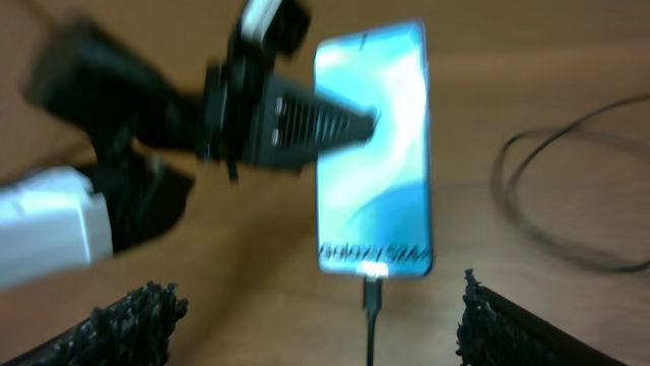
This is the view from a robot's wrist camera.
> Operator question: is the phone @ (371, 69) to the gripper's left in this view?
No
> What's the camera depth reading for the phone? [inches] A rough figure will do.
9 inches
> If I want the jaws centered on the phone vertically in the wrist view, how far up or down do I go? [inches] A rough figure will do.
Up by 2 inches
